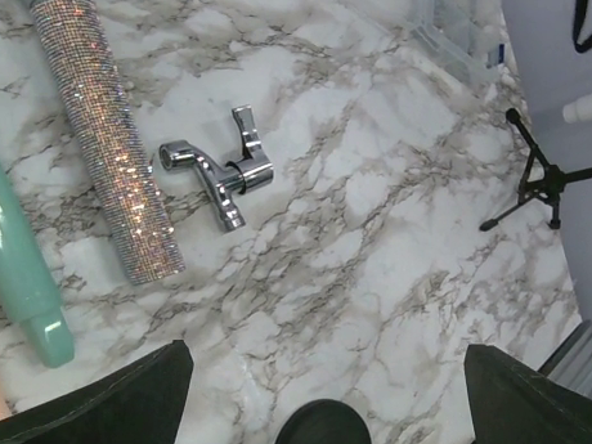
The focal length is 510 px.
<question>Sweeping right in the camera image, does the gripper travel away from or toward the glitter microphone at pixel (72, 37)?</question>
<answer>away from</answer>
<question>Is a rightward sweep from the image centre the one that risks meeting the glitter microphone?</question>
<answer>no</answer>
